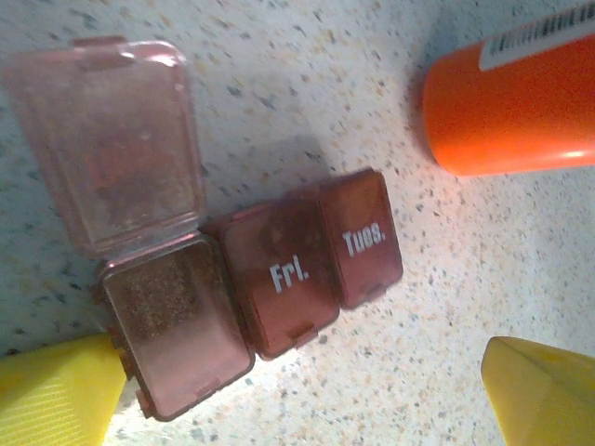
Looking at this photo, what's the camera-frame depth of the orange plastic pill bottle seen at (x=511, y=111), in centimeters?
Approx. 11.8 centimeters.

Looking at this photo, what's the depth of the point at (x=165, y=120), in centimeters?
Approx. 6.9 centimeters.

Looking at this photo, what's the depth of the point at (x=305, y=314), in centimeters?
Approx. 9.9 centimeters.

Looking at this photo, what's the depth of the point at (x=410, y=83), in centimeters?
Approx. 15.1 centimeters.

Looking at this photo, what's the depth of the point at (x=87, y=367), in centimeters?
Approx. 7.9 centimeters.

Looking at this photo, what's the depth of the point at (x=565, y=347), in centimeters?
Approx. 24.5 centimeters.

